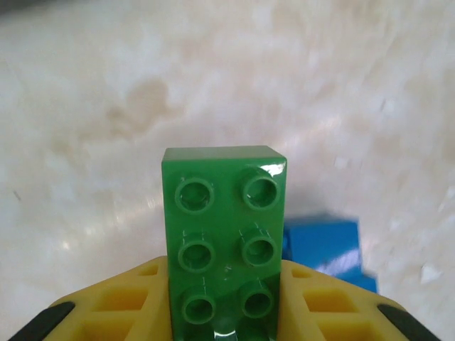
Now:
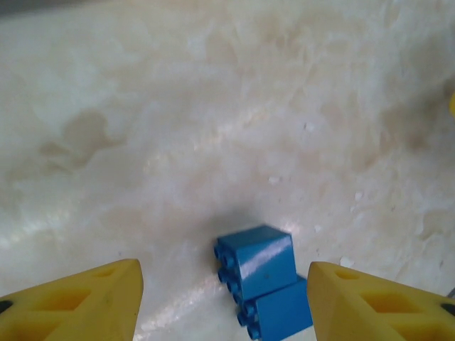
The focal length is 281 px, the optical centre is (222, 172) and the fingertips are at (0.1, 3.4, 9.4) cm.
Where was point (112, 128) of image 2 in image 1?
[172, 96]
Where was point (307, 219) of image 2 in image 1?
[380, 212]
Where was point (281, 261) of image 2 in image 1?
[343, 250]
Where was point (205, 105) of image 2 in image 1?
[268, 76]
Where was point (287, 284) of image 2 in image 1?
[349, 277]
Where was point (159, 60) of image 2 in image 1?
[223, 30]
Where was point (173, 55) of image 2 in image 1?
[238, 25]
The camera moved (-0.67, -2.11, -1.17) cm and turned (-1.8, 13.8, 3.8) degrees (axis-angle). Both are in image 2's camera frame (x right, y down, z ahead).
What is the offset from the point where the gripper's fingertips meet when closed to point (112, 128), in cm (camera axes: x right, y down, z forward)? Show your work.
In image 1: (172, 96)
Lens distortion: small
Corrected for the turn = (172, 96) rotated by (1.8, -13.8, -3.8) degrees = (91, 86)
Disparity in y = 86 - 128 = -42 px
Pixels from centre = 86 - 172 = -86 px
Depth = (focal length * move down - pixels from centre * move ahead) / disparity = (281 * (-2.11) - (-86) * (-1.17)) / (-42) = (-592.91 - 100.62) / (-42) = -693.53 / (-42) = 16.5 cm
Right of the camera = (x - centre x) * depth / focal length = (112 - 222) * 16.5 / 281 = -6.5 cm
Down from the camera = (y - centre y) * depth / focal length = (128 - 172) * 16.5 / 281 = -2.6 cm
From the fingertips = (right, down, depth) - fingertips = (-6.5, -2.6, 16.5) - (0.1, 3.4, 9.4) = (-6.6, -6.0, 7.1) cm
Between the fingers? no
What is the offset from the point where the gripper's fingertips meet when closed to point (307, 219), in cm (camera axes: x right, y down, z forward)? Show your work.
In image 1: (380, 212)
Lens distortion: small
Corrected for the turn = (380, 212) rotated by (1.8, -13.8, -3.8) degrees = (302, 192)
Disparity in y = 192 - 219 = -27 px
Pixels from centre = 192 - 172 = 20 px
Depth = (focal length * move down - pixels from centre * move ahead) / disparity = (281 * (-2.11) - 20 * (-1.17)) / (-27) = (-592.91 - (-23.4)) / (-27) = -569.51 / (-27) = 21.1 cm
Right of the camera = (x - centre x) * depth / focal length = (307 - 222) * 21.1 / 281 = 6.4 cm
Down from the camera = (y - centre y) * depth / focal length = (219 - 172) * 21.1 / 281 = 3.5 cm
From the fingertips = (right, down, depth) - fingertips = (6.4, 3.5, 21.1) - (0.1, 3.4, 9.4) = (6.3, 0.1, 11.7) cm
Between the fingers? no
